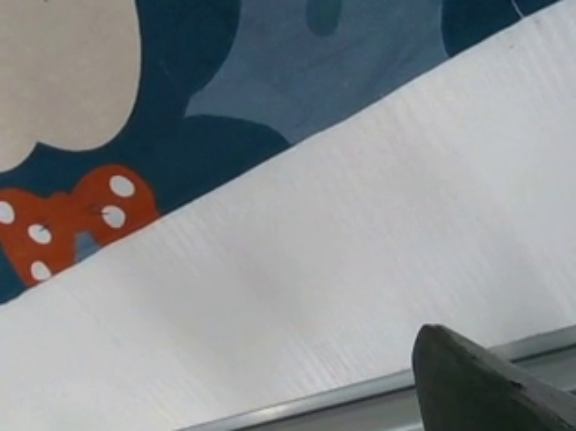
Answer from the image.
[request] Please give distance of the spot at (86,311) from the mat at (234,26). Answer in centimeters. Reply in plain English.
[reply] distance from the spot at (86,311) to the mat at (234,26) is roughly 14.9 centimeters
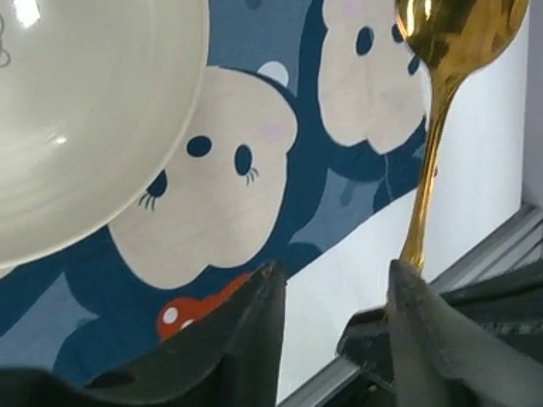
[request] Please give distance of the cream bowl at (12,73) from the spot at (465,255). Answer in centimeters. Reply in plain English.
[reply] distance from the cream bowl at (12,73) to the spot at (465,255) is roughly 45.3 centimeters
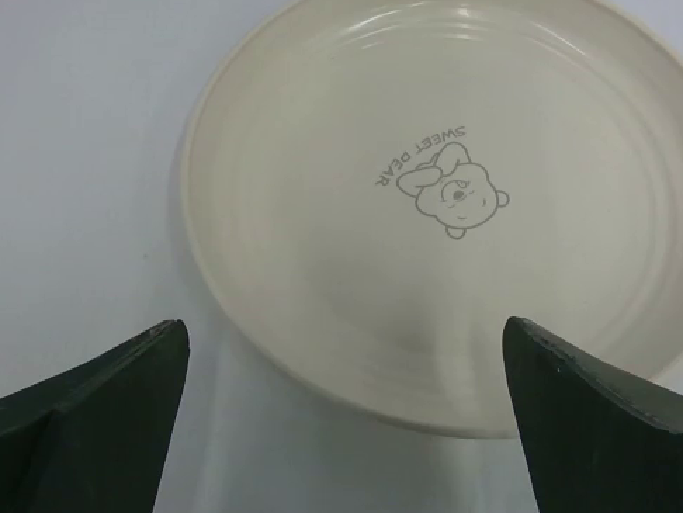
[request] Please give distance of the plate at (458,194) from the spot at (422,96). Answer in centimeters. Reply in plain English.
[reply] distance from the plate at (458,194) to the spot at (422,96) is roughly 5.2 centimeters
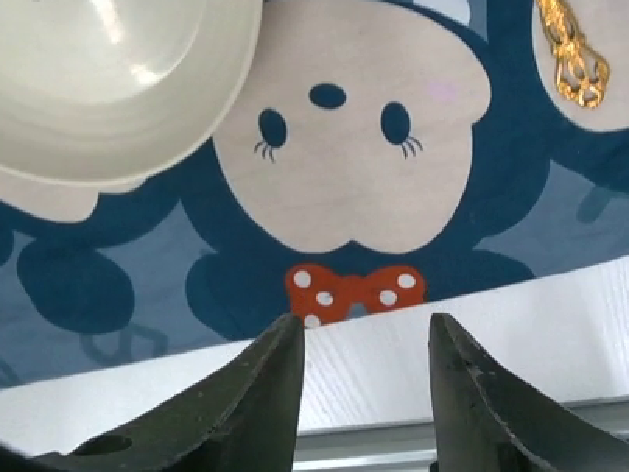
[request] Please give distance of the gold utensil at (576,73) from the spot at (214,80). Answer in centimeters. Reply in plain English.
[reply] distance from the gold utensil at (576,73) to the spot at (214,80) is roughly 15.0 centimeters
